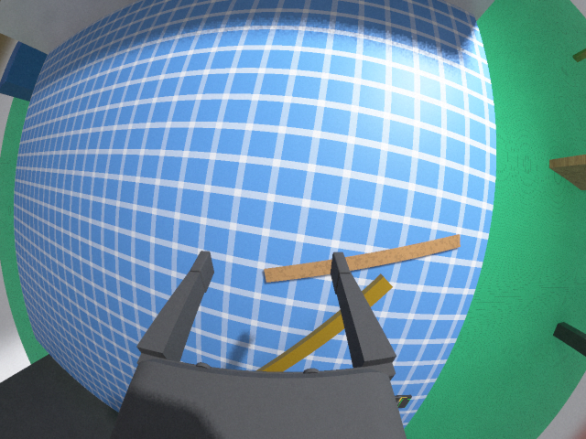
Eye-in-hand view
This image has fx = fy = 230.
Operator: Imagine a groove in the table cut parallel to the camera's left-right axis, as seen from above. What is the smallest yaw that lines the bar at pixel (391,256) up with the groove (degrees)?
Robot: 9
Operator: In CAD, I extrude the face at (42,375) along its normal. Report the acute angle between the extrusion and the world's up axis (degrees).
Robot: 90
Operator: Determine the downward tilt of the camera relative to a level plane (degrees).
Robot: 83
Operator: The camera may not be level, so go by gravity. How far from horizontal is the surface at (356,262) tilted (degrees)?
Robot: 0
